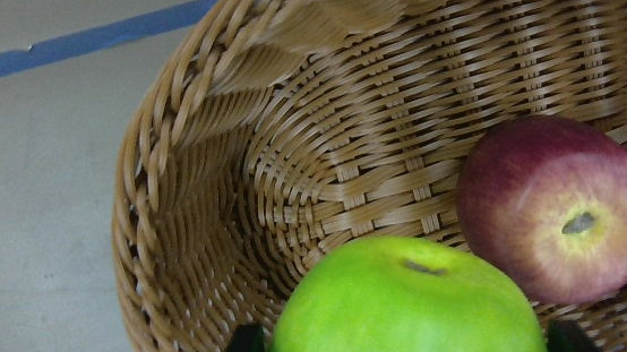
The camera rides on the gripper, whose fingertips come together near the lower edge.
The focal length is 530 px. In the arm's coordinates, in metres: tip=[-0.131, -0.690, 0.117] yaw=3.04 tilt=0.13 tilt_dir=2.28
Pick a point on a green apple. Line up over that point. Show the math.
Green apple: pixel (408, 342)
Spot straight below the gripper: (403, 338)
Error right in the picture ~ -0.003 m
Error up in the picture ~ 0.015 m
Picture right, in the arm's axes = (cos(yaw), sin(yaw)) = (cos(3.04), sin(3.04)) = (-0.995, 0.101)
Picture up, in the arm's axes = (-sin(yaw), cos(yaw)) = (-0.101, -0.995)
Move = error right * picture right + error up * picture up = -0.003 * (-0.995, 0.101) + 0.015 * (-0.101, -0.995) = (0.001, -0.015) m
New position = tip + move = (-0.131, -0.690) + (0.001, -0.015) = (-0.130, -0.705) m
Length of the move = sqrt(0.001**2 + (-0.015)**2) = 0.015 m
Lined up before moving (within 0.02 m)? 0.015 < 0.02, so yes
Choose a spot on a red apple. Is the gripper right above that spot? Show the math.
Red apple: pixel (560, 206)
Spot straight below the gripper: (403, 338)
Error right in the picture ~ 0.062 m
Error up in the picture ~ 0.029 m
Picture right, in the arm's axes = (cos(yaw), sin(yaw)) = (cos(3.04), sin(3.04)) = (-0.995, 0.101)
Picture up, in the arm's axes = (-sin(yaw), cos(yaw)) = (-0.101, -0.995)
Move = error right * picture right + error up * picture up = 0.062 * (-0.995, 0.101) + 0.029 * (-0.101, -0.995) = (-0.065, -0.023) m
New position = tip + move = (-0.131, -0.690) + (-0.065, -0.023) = (-0.196, -0.713) m
Length of the move = sqrt((-0.065)**2 + (-0.023)**2) = 0.069 m
Lined up (within 0.02 m)? 0.069 >= 0.02, so no
